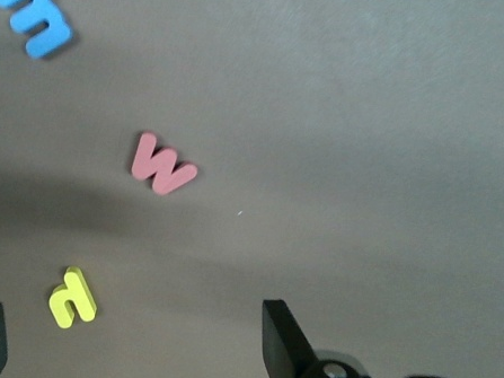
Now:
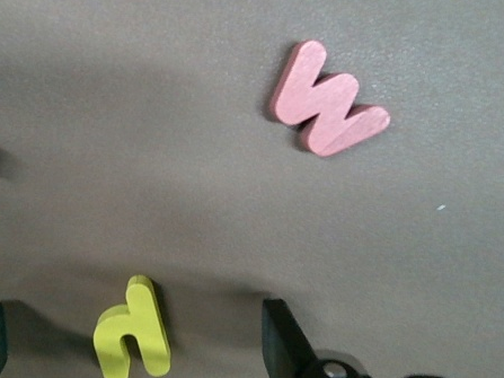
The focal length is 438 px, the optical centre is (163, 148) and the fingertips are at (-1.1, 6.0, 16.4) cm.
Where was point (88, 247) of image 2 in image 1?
[39, 253]
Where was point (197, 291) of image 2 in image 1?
[106, 271]
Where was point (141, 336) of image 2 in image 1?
[76, 300]
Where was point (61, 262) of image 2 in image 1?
[25, 263]
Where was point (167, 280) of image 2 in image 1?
[87, 266]
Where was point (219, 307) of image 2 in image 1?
[120, 278]
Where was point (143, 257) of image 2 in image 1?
[72, 255]
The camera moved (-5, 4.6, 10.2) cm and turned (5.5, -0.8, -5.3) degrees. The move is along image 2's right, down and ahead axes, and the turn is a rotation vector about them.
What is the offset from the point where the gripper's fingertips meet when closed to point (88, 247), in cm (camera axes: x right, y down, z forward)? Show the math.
Same point in image 1: (39, 253)
Lens distortion: small
Without the rotation = (39, 253) rotated by (-5.5, 0.8, 5.3) degrees = (31, 286)
Disparity in x = 31 - 88 = -57 px
Pixels from centre = 31 - 163 = -132 px
Depth = (focal length × move right - pixels from centre × move ahead) / disparity = (438 × (-5) - (-132) × 10.2) / (-57) = (-2190 - (-1346.4)) / (-57) = -843.6 / (-57) = 14.8 cm
Right of the camera = (x - centre x) × depth / focal length = (88 - 163) × 14.8 / 438 = -2.5 cm
Down from the camera = (y - centre y) × depth / focal length = (247 - 148) × 14.8 / 438 = 3.3 cm
From the fingertips = (right, down, depth) - fingertips = (-2.5, 3.3, 14.8) - (-1.1, 6.0, 16.4) = (-1.4, -2.7, -1.6) cm
Would closing now pinch that exact spot? no
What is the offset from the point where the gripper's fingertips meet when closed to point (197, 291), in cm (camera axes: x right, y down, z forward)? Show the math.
Same point in image 1: (106, 271)
Lens distortion: small
Without the rotation = (106, 271) rotated by (-5.5, 0.8, 5.3) degrees = (97, 312)
Disparity in x = 97 - 197 = -100 px
Pixels from centre = 97 - 163 = -66 px
Depth = (focal length × move right - pixels from centre × move ahead) / disparity = (438 × (-5) - (-66) × 10.2) / (-100) = (-2190 - (-673.2)) / (-100) = -1516.8 / (-100) = 15.2 cm
Right of the camera = (x - centre x) × depth / focal length = (197 - 163) × 15.2 / 438 = 1.2 cm
Down from the camera = (y - centre y) × depth / focal length = (291 - 148) × 15.2 / 438 = 5.0 cm
From the fingertips = (right, down, depth) - fingertips = (1.2, 5.0, 15.2) - (-1.1, 6.0, 16.4) = (2.3, -1.0, -1.2) cm
Would closing now pinch that exact spot? maybe
